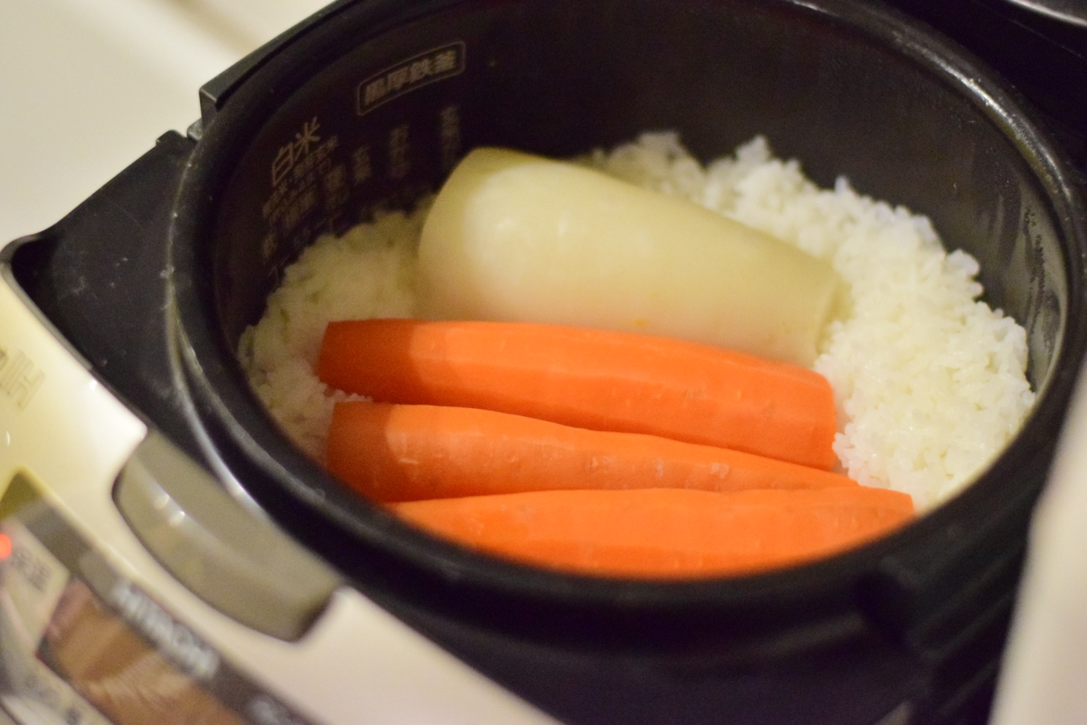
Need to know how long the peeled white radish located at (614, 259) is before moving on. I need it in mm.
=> 119 mm
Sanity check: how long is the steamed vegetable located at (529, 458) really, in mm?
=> 141 mm
